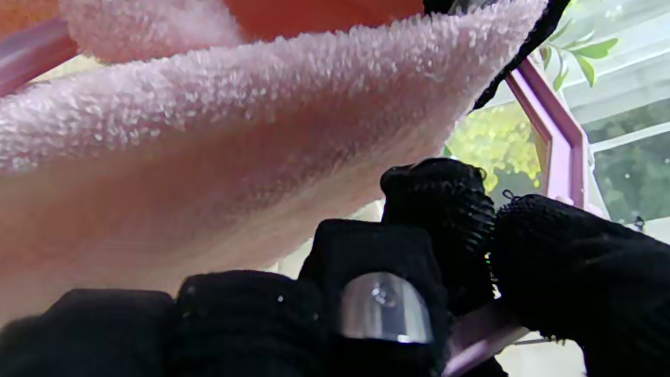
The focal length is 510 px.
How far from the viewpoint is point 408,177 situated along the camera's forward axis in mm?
104

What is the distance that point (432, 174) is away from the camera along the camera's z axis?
10.3 cm

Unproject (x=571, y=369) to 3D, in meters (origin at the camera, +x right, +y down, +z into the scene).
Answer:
(0.209, 0.159, 0.439)

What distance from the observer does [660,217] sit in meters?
0.452

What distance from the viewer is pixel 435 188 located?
100 millimetres

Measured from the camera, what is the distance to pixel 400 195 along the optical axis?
0.102 metres

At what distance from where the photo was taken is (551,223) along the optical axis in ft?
0.261

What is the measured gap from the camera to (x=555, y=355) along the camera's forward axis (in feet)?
1.471

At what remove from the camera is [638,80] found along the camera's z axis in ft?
1.695

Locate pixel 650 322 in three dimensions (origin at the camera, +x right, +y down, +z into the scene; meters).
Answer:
(0.039, 0.017, 0.061)

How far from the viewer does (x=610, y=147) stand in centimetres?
50.0
